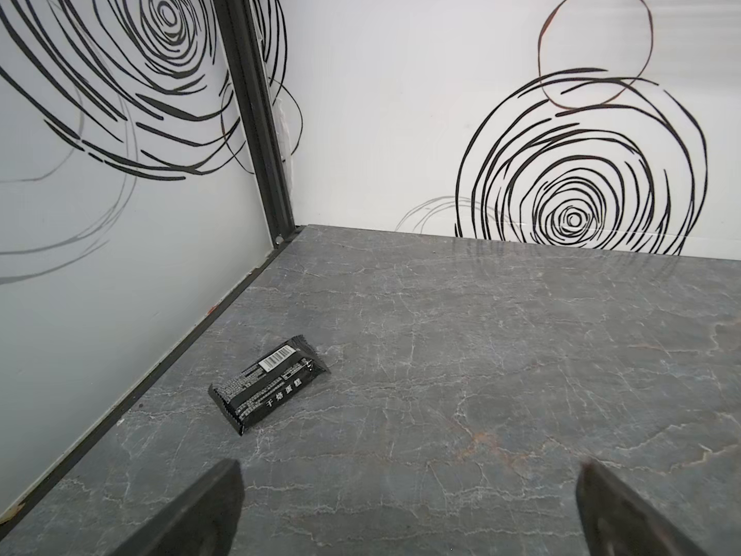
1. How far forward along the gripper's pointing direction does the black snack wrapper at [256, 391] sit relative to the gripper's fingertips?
13.6 centimetres
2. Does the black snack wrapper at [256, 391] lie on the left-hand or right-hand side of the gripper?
left
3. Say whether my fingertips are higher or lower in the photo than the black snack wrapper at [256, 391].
lower
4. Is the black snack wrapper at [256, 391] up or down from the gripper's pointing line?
down
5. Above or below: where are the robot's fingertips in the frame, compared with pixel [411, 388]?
below
